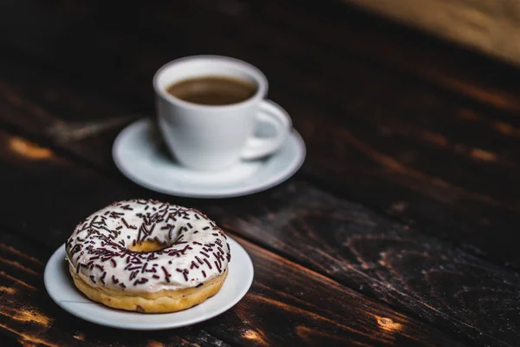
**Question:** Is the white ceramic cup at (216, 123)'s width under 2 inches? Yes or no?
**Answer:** No

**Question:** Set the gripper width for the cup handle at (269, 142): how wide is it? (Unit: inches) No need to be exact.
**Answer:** Close to 1 inch.

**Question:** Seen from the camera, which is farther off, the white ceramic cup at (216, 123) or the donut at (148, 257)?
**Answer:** Looks like the white ceramic cup.

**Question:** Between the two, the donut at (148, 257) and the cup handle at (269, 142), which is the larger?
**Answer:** The donut is the larger one.

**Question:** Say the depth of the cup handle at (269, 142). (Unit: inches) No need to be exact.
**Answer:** Looks like 31 inches.

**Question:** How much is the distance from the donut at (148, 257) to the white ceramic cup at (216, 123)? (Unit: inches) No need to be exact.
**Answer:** The distance is about 7 inches.

